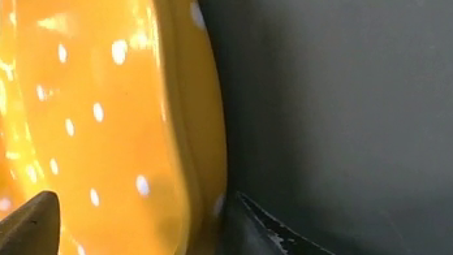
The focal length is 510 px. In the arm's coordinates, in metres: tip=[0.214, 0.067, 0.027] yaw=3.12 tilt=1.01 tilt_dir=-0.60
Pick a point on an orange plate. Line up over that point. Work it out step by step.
Orange plate: pixel (89, 74)
Spot straight below the gripper: (140, 206)
Offset right in the image ≈ -0.026 m
Offset up in the image ≈ 0.033 m
Image right, in the arm's axes = (cos(yaw), sin(yaw)) = (cos(3.12), sin(3.12)) = (-1.000, 0.022)
Image up, in the arm's axes = (-sin(yaw), cos(yaw)) = (-0.022, -1.000)
Move = offset right × image right + offset up × image up = -0.026 × (-1.000, 0.022) + 0.033 × (-0.022, -1.000) = (0.025, -0.034) m
Goal = tip + move = (0.214, 0.067) + (0.025, -0.034) = (0.239, 0.033) m
Distance to move = √(0.025² + (-0.034)²) = 0.042 m
Lined up already (within 0.02 m)? 0.042 ≥ 0.02, so no
